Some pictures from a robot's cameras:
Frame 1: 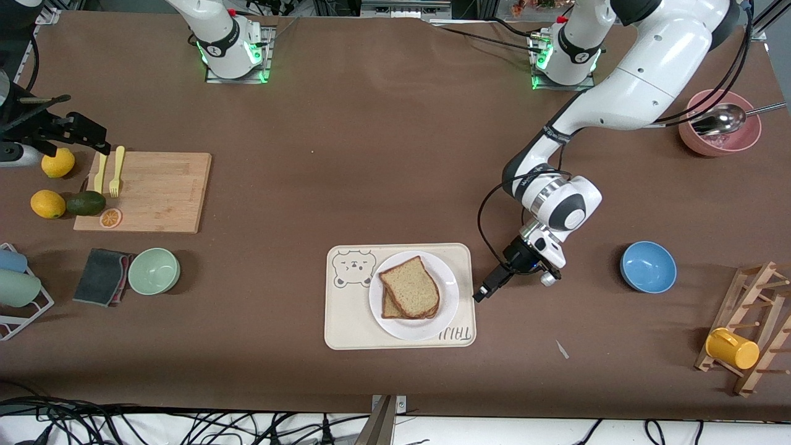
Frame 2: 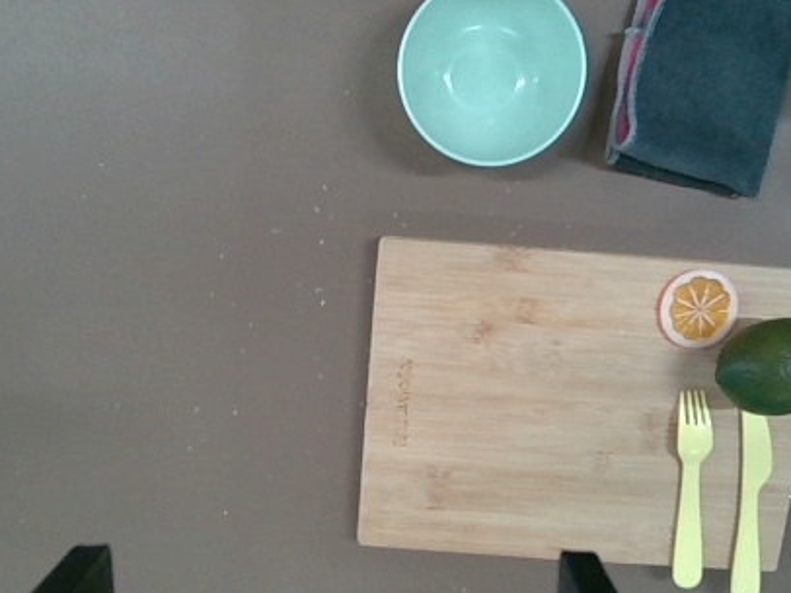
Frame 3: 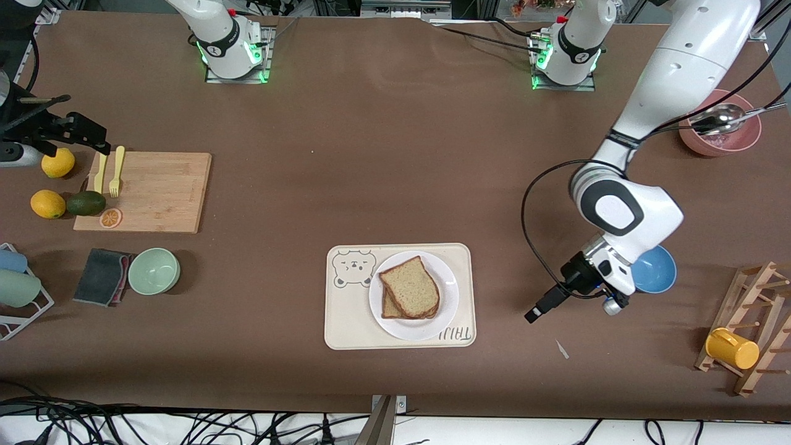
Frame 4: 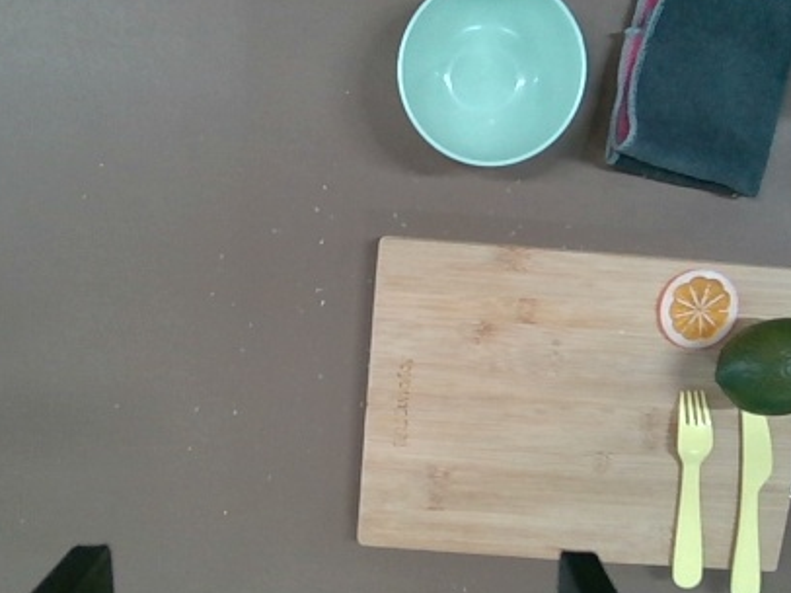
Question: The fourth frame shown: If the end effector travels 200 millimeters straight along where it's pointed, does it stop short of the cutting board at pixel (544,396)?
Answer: yes

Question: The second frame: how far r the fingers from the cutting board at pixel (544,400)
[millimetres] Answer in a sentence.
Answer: The cutting board at pixel (544,400) is located 413 millimeters from the end effector's fingertips.

